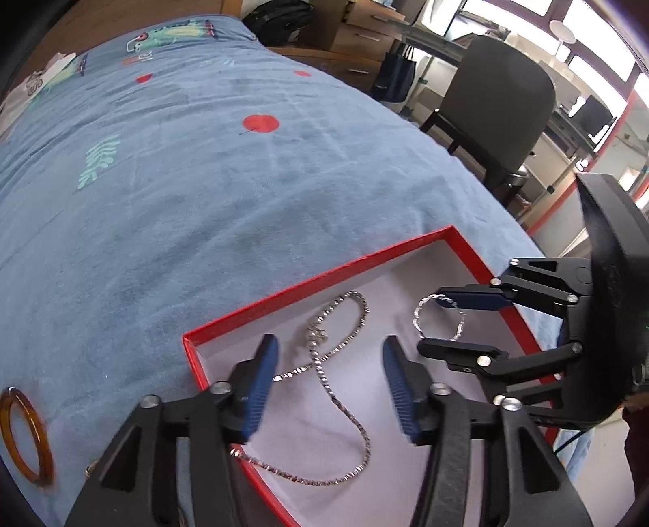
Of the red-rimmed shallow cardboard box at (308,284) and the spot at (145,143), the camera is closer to the red-rimmed shallow cardboard box at (308,284).
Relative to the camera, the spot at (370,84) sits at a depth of 51.4 in.
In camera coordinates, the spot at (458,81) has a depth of 24.7 in.
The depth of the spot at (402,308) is 6.8 in.
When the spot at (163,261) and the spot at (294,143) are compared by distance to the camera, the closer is the spot at (163,261).
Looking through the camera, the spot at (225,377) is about 4.7 in away.
